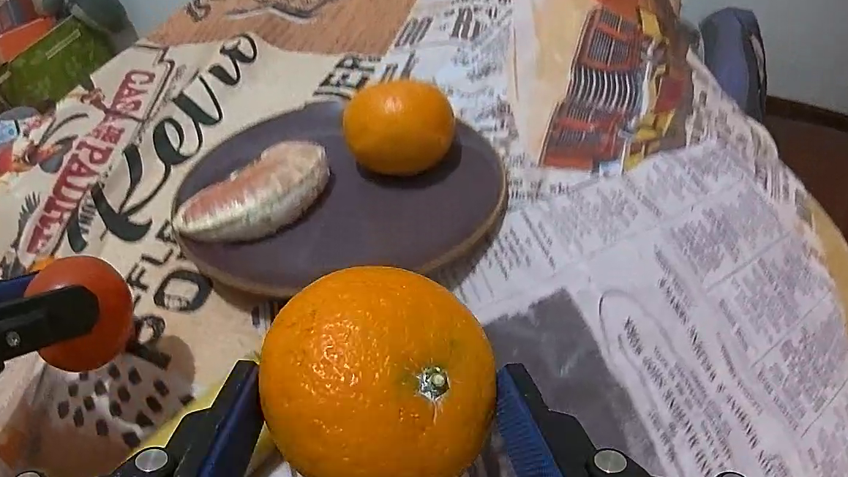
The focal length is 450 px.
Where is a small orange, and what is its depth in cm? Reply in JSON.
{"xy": [375, 366], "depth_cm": 9.8}
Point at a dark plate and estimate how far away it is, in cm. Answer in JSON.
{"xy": [420, 221], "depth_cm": 23.8}
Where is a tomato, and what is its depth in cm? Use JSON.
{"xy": [99, 346], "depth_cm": 15.1}
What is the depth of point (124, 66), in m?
0.424
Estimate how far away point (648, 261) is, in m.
0.198
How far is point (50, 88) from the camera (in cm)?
110.8
